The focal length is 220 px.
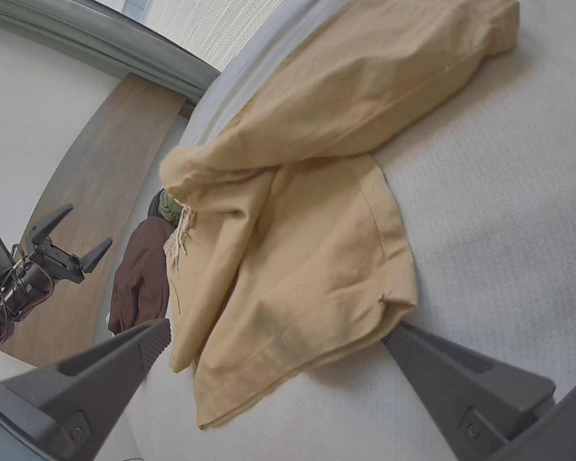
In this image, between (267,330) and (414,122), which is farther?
(267,330)

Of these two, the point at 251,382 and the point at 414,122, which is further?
the point at 251,382

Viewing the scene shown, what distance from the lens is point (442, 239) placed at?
3.39 inches

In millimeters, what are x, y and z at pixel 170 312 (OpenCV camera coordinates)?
(-185, 134, 324)

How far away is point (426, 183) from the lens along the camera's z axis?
9.8 cm

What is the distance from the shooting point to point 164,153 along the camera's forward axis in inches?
40.59

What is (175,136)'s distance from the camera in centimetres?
109.5

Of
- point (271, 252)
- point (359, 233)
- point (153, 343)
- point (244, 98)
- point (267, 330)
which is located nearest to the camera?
point (153, 343)

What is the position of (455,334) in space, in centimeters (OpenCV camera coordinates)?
(6.4, 4.1, 7.2)

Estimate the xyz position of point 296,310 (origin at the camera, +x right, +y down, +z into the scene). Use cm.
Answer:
(0.4, 4.1, 11.4)

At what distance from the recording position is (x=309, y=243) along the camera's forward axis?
0.139 meters

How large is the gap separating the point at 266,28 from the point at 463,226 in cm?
87.2

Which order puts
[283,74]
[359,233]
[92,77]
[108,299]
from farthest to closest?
[92,77] > [108,299] > [283,74] > [359,233]

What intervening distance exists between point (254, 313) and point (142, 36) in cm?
139.4

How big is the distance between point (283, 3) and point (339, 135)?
96.1 centimetres

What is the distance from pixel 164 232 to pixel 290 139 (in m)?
0.399

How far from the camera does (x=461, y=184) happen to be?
8.4 cm

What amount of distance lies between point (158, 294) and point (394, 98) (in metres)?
0.426

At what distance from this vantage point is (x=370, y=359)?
0.094 metres

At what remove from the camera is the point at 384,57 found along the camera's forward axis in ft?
0.296

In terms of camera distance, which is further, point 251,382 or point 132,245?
point 132,245

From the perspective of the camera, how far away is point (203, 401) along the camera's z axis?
0.551 ft

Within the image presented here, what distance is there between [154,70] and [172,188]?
1.242m
